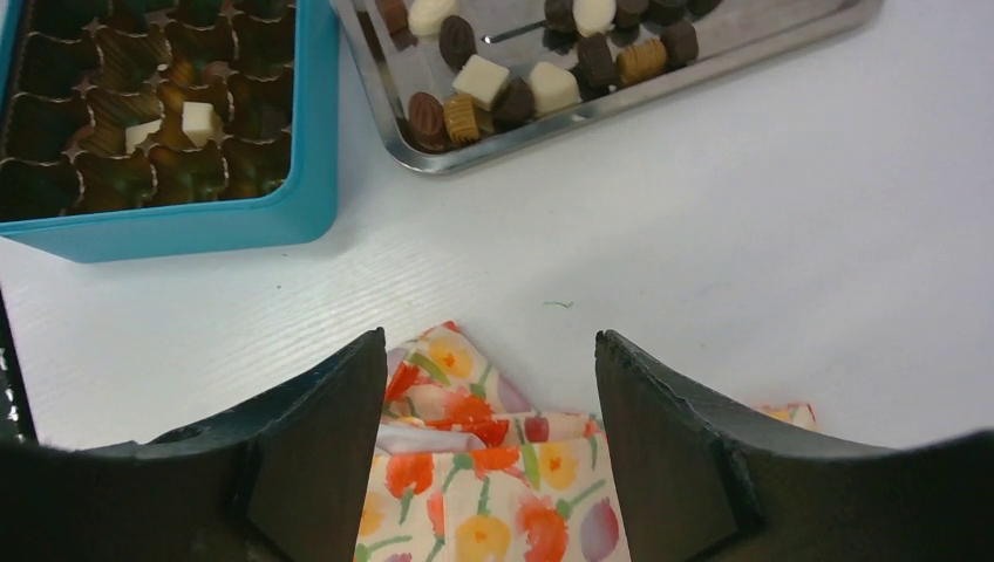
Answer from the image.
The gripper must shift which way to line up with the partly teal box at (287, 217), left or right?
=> Left, no doubt.
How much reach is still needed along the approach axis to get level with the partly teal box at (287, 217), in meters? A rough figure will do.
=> Around 0.13 meters to go.
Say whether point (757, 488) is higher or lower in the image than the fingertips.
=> Point (757, 488) is lower in the image.
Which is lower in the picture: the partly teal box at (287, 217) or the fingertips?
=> The fingertips are lower in the picture.
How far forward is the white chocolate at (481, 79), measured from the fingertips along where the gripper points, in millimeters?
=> Around 221 millimeters to go.
